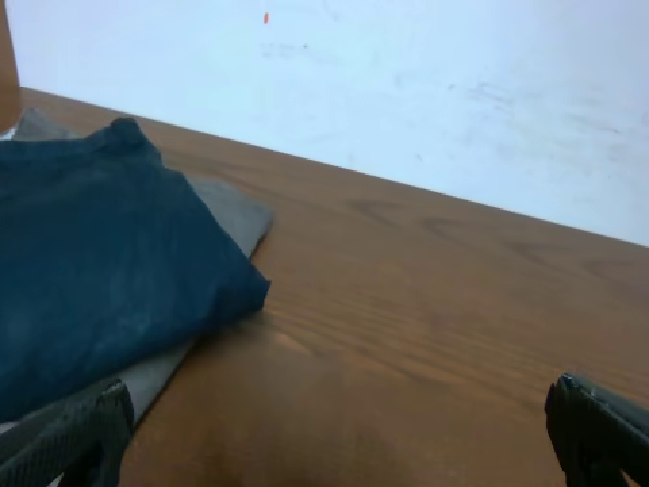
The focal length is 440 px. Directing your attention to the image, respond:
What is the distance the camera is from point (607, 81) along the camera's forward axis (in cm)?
50.5

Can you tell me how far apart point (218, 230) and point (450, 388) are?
0.202m

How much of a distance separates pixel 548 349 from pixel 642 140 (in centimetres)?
33.4

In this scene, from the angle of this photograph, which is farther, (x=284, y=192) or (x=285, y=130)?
(x=285, y=130)

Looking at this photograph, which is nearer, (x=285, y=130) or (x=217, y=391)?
(x=217, y=391)

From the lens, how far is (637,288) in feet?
1.628

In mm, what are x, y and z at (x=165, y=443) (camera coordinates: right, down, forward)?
(-89, 113, 250)

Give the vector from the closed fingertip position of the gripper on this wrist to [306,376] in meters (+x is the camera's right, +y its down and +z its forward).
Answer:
(-0.015, 0.059, 0.211)

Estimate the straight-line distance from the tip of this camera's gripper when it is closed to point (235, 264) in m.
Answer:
0.180

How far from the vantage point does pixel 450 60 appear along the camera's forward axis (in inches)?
20.82

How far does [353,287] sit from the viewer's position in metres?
0.400

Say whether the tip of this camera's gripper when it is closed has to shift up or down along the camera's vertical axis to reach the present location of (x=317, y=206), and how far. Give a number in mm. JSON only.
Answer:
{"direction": "up", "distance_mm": 77}

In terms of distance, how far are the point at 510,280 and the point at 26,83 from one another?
0.722 m

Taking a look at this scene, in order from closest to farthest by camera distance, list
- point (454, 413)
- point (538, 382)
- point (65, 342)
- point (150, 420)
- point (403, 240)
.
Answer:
point (65, 342)
point (150, 420)
point (454, 413)
point (538, 382)
point (403, 240)

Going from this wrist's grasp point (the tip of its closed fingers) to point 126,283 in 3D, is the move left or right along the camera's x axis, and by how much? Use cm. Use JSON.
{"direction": "left", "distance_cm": 10.9}

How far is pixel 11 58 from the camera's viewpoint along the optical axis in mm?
643

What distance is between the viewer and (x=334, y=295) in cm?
38.6

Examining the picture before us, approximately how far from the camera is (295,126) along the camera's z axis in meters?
0.609

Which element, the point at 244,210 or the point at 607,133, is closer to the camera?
the point at 244,210

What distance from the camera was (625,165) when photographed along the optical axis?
0.547 metres

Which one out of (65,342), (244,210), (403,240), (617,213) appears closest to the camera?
(65,342)

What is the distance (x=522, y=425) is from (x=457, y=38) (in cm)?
43.0

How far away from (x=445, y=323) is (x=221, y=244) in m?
0.216

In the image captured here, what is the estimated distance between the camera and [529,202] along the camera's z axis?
1.954ft

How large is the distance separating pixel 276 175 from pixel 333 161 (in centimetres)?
9.9

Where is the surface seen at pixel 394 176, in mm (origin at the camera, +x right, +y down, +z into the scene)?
(98, -94, 615)

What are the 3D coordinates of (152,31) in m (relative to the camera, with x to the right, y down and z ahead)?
(-0.227, -0.279, 0.584)
